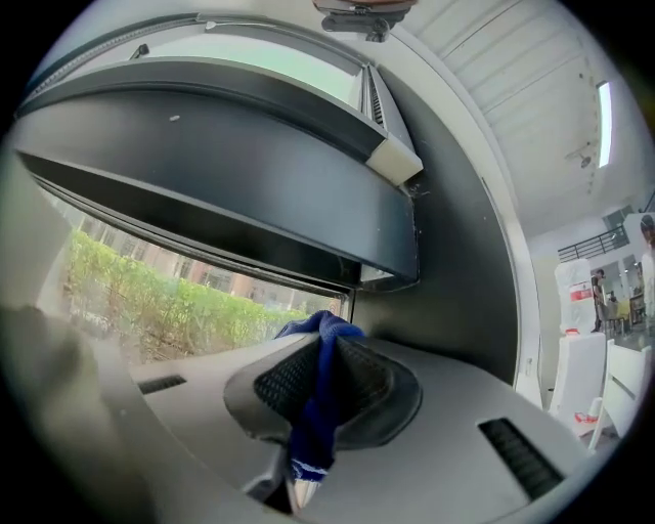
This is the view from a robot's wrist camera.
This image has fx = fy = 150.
camera to the spot at pixel 323,208 longer than camera to the spot at pixel 319,388?
Options: No | Yes
Answer: No
What's the distance to the spot at pixel 192,252 from the camera position?
Options: 4 in | 20 in | 9 in
Answer: 4 in
The spot at pixel 433,189 to the spot at pixel 323,208, how far?
Options: 2 in | 3 in
Answer: 3 in
Are the camera and the spot at pixel 252,132 separated by more than 5.7 in?
Options: Yes | No
Answer: No
distance from camera to the spot at pixel 463,238?
Options: 3 in | 5 in
Answer: 3 in
